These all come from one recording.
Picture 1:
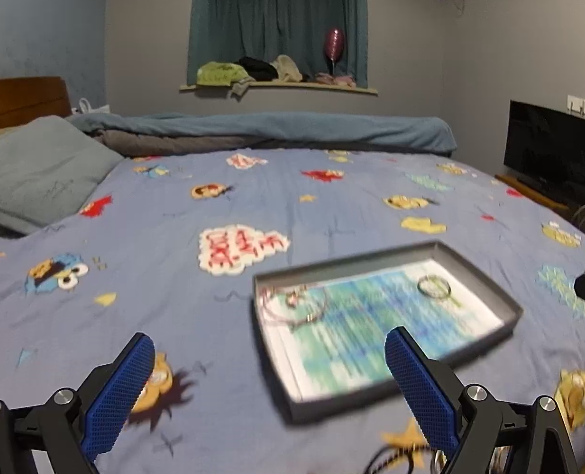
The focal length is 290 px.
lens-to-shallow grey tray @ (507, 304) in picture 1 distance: 0.288 metres.
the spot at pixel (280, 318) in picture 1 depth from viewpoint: 0.327 metres.
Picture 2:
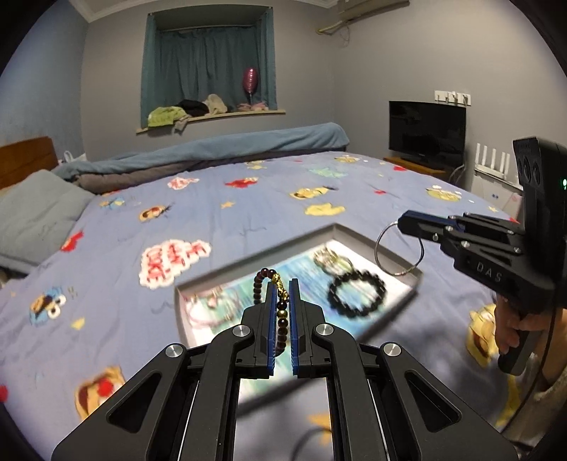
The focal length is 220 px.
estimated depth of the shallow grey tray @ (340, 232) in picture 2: 0.385 metres.
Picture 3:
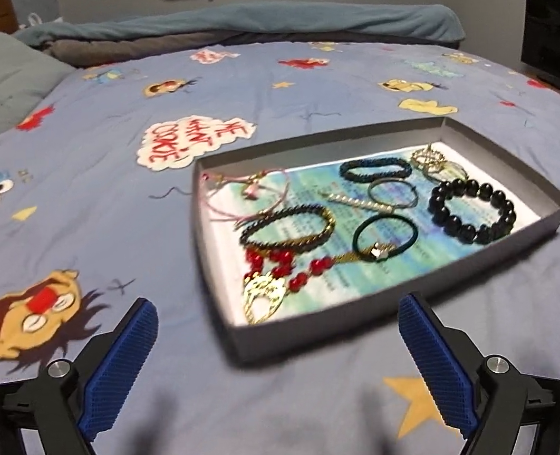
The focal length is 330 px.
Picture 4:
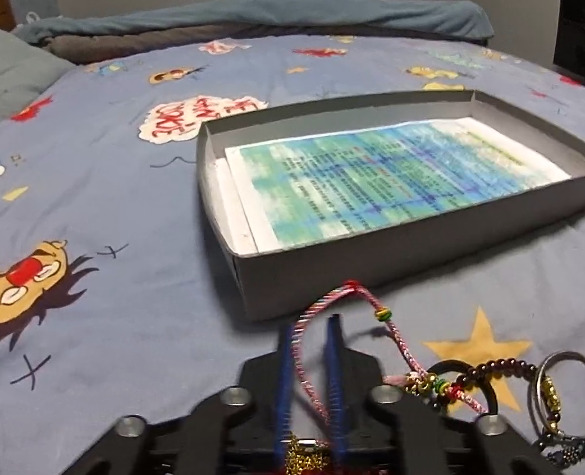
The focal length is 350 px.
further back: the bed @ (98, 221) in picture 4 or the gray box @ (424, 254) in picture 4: The bed.
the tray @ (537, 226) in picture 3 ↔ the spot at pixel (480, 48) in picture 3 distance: 2.277 metres.
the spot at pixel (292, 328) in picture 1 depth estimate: 0.312 metres.
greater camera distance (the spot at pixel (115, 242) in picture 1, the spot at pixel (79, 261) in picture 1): The spot at pixel (115, 242) in picture 1.
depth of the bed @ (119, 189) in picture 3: 0.301 metres.
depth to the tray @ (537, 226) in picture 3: 0.184 metres.
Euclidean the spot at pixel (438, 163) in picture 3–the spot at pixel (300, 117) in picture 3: 0.203 metres.
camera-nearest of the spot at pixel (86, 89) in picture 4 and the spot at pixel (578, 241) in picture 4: The spot at pixel (578, 241) in picture 4.
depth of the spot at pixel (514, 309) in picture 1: 0.275 metres.
